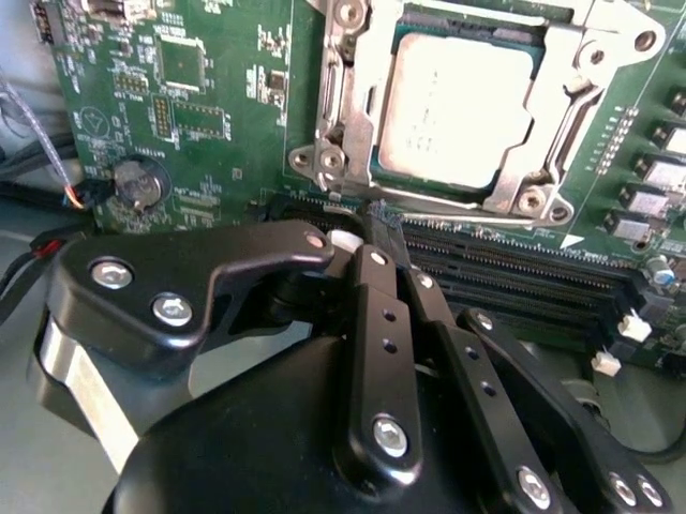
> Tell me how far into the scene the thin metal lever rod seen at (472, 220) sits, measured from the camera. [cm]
15.5
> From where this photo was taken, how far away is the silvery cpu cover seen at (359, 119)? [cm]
13.7
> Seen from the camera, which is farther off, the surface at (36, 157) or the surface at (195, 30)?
surface at (36, 157)
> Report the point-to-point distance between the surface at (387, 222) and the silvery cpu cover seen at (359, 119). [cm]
3.5
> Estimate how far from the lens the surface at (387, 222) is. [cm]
14.7
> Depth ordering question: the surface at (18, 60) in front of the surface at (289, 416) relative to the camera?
No.
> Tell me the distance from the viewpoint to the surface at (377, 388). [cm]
7.2
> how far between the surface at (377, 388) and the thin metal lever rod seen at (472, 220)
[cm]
9.9
